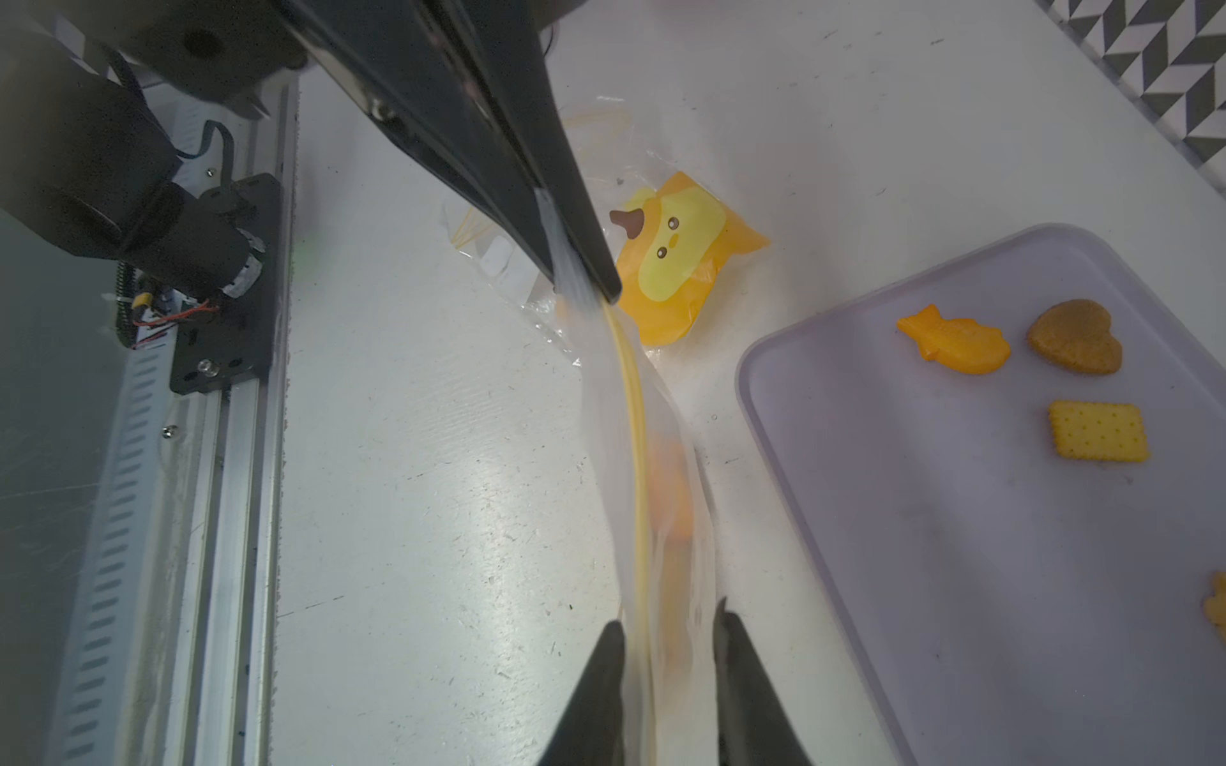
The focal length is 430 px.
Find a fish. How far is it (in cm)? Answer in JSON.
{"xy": [968, 346], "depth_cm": 28.0}
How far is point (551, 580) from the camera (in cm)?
26.7
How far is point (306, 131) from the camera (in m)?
0.452
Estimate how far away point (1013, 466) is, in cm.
26.4
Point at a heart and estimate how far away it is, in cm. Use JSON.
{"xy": [1070, 336], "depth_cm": 27.5}
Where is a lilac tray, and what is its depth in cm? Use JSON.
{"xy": [1015, 570], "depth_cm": 24.4}
